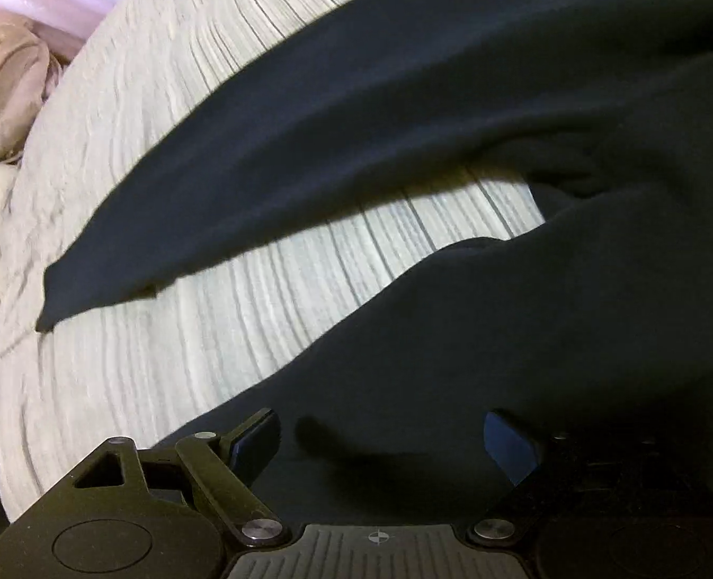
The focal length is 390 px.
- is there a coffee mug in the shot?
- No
- I need to know: is the striped white bedspread at (x=157, y=356) nearer the camera than pixel (x=394, y=359) is? Answer yes or no.
- no
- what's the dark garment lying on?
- The dark garment is lying on a pale, striped fabric surface.
- Distance, the striped white bedspread at (x=157, y=356) to pixel (x=593, y=371)?
- 27.4 cm
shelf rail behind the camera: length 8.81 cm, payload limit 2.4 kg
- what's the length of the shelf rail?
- 8.81 cm
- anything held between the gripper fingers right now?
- No, nothing gripped
- In terms of distance from the camera, does pixel (x=207, y=375) exceed pixel (x=593, y=371)? Answer yes or no.
- yes
